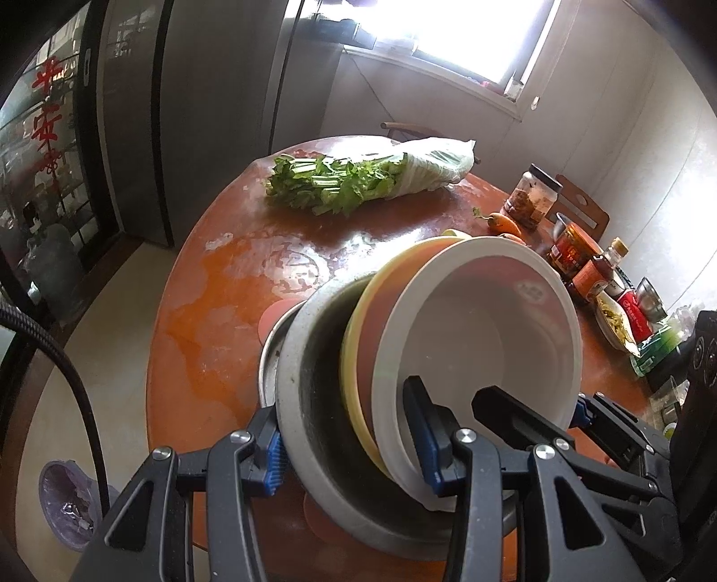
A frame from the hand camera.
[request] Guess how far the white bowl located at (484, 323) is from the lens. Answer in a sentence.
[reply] The distance between the lens and the white bowl located at (484, 323) is 13.2 cm.
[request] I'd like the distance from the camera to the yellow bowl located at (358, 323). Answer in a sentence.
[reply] The estimated depth of the yellow bowl located at (358, 323) from the camera is 9.3 cm.
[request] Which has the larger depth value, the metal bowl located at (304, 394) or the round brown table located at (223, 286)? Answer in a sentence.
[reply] Between the metal bowl located at (304, 394) and the round brown table located at (223, 286), the one lying at greater depth is the round brown table.
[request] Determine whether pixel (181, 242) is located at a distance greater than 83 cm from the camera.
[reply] Yep
